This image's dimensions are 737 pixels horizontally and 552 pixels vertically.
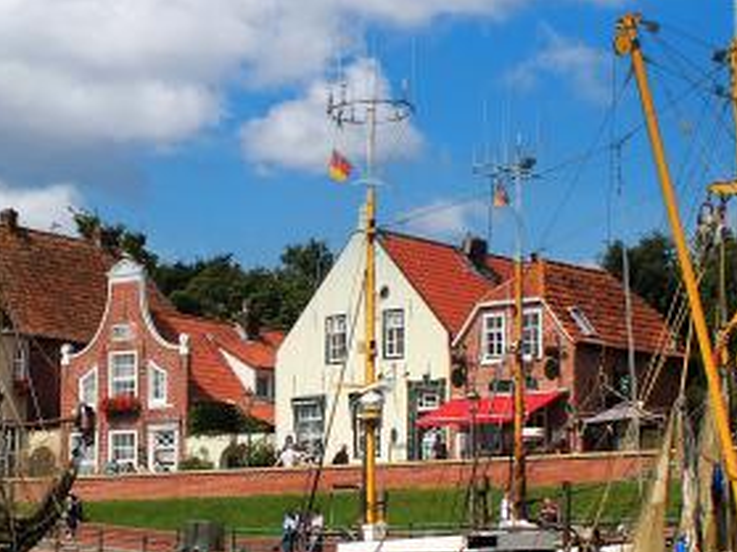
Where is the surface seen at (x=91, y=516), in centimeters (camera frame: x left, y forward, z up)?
(948, 6665, -822)

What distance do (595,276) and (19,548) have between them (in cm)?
3117

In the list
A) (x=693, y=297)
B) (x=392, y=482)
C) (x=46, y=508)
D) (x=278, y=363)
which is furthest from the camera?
(x=278, y=363)

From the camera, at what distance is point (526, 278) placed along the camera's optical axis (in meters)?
68.9

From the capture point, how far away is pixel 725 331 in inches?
1378

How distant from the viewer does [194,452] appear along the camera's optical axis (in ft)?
246

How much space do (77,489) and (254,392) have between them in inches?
455

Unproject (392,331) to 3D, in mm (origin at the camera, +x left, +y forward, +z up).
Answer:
(-883, 72379, -2061)

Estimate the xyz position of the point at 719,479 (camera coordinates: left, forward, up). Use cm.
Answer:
(-649, 3571, -375)

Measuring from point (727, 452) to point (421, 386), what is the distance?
38.7 metres

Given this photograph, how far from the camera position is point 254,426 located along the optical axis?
7725 cm

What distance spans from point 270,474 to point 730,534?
30783 mm

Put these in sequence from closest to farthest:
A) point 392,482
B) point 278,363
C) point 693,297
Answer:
point 693,297 < point 392,482 < point 278,363

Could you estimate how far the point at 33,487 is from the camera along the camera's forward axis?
50300 millimetres

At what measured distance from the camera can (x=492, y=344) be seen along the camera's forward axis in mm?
68981

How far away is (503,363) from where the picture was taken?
68.1 metres

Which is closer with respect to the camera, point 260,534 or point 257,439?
point 260,534

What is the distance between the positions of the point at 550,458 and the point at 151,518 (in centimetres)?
1397

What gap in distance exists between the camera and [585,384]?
67.6 metres

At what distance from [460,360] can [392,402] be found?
11.5ft

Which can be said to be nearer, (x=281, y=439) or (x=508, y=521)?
(x=508, y=521)

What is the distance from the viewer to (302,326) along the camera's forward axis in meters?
73.9

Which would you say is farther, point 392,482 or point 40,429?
point 392,482
